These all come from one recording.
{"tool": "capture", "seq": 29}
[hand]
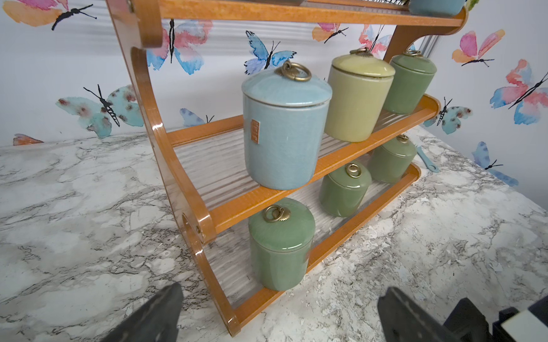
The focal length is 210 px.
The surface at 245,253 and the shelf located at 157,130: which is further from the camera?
surface at 245,253
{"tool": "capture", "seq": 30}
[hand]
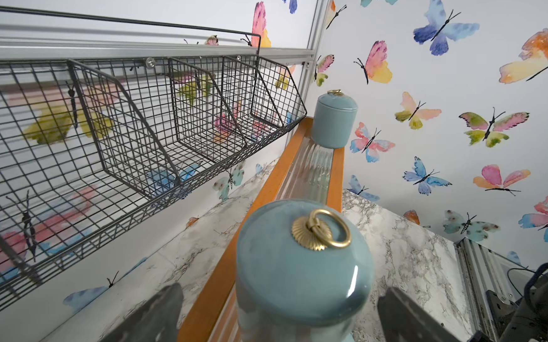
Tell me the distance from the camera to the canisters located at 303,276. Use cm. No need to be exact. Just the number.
10
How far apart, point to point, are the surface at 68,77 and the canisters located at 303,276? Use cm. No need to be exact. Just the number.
30
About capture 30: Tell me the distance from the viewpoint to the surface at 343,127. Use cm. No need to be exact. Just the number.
39
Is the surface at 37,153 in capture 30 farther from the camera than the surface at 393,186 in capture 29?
No.
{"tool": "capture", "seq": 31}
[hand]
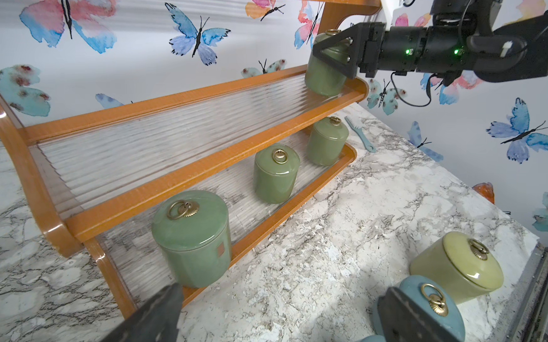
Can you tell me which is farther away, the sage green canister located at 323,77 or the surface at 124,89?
surface at 124,89
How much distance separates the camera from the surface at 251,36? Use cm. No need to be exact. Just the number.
54
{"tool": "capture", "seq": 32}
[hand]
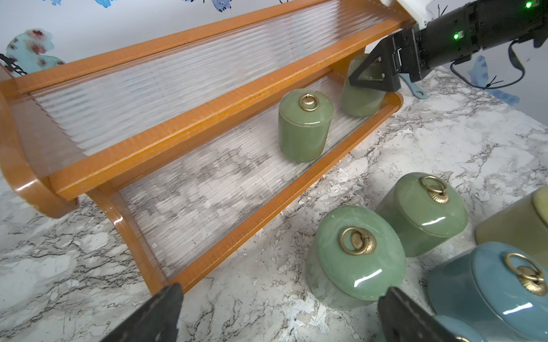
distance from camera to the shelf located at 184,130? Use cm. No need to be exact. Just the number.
16
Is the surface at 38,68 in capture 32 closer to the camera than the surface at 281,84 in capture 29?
No.
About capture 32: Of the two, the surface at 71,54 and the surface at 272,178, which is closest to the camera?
surface at 272,178
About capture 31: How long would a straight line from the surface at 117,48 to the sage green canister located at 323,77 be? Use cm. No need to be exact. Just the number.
40
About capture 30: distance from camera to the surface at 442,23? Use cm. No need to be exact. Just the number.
56
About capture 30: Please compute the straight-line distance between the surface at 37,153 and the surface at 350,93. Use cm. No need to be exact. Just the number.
79
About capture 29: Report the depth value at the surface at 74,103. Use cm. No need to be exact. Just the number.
42
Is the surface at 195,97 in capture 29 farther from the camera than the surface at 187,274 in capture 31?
Yes.
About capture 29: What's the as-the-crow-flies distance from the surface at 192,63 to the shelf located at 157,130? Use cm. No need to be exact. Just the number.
33
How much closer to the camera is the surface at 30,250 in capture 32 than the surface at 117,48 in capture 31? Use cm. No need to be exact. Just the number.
16
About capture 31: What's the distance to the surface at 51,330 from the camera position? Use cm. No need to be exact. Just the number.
23
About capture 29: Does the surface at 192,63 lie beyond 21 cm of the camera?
Yes.
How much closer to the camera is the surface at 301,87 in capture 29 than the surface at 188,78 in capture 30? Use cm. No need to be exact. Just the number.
21
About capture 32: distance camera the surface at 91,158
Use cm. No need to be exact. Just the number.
14
